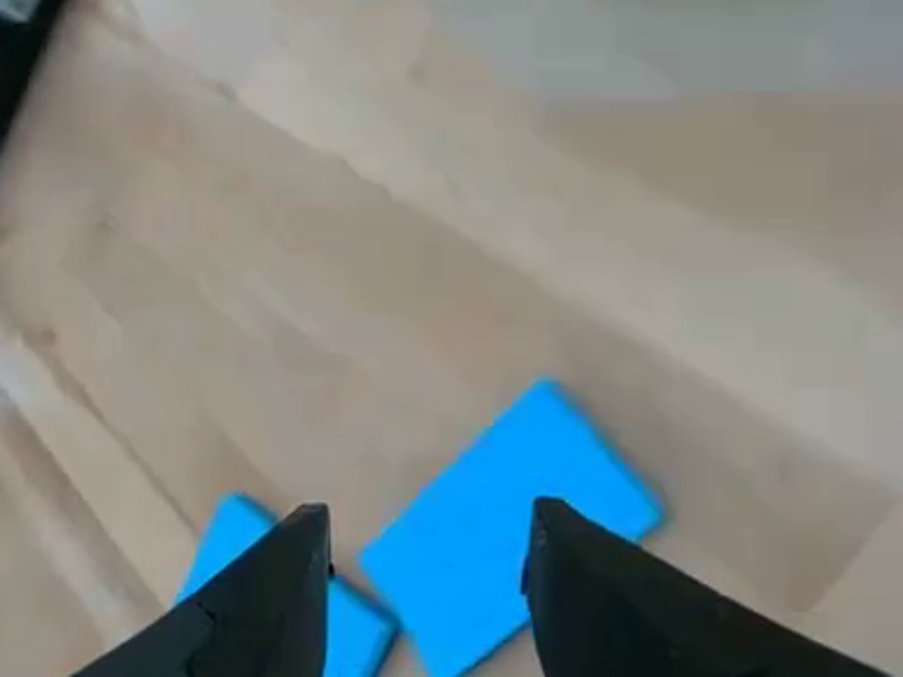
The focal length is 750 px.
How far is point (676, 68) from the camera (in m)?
0.27
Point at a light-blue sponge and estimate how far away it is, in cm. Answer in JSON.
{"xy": [445, 559], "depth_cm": 27.9}
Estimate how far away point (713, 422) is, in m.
0.25
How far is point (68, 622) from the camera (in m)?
0.43
